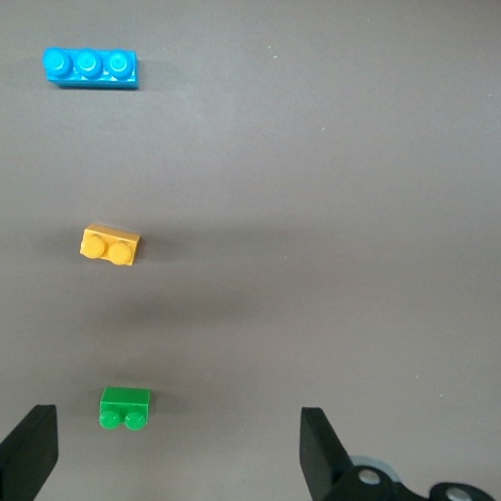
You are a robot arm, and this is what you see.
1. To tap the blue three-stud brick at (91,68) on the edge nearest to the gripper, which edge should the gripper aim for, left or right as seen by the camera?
right
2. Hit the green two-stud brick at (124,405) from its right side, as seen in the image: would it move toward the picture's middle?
no
